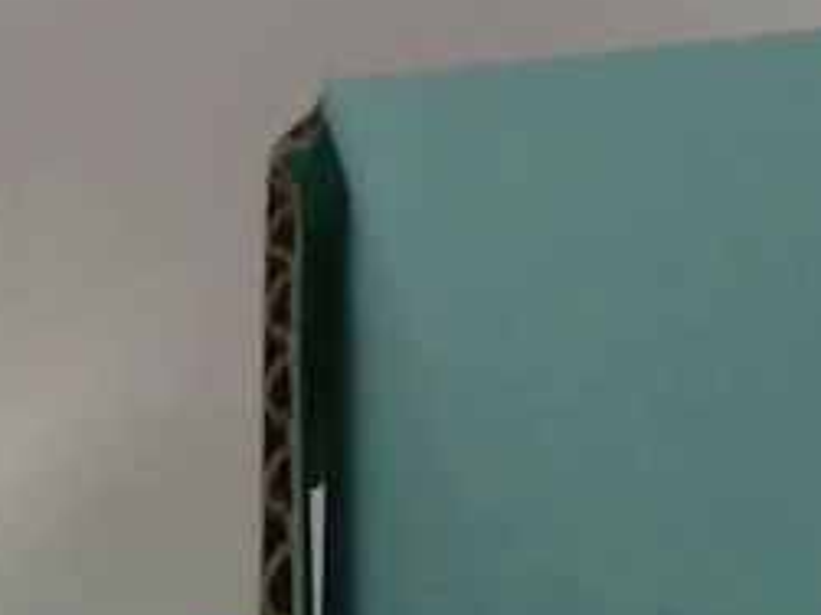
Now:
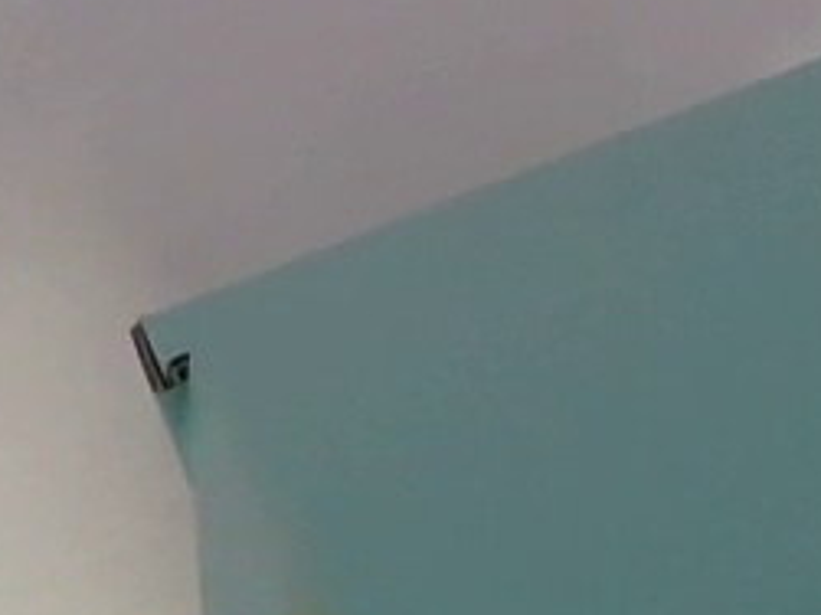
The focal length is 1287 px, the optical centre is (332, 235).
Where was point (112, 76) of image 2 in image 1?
out of view
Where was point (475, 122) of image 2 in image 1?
out of view
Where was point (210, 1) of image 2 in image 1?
out of view
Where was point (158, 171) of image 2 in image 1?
out of view
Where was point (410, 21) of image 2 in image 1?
out of view
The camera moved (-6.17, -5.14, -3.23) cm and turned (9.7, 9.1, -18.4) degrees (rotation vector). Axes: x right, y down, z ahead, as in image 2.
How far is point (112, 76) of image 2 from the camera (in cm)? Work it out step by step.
Match in image 1: out of view, so can't triangulate
Depth by eye ≈ 26.5 cm
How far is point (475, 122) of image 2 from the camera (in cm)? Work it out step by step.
Match in image 1: out of view, so can't triangulate
Depth by eye ≈ 27.9 cm
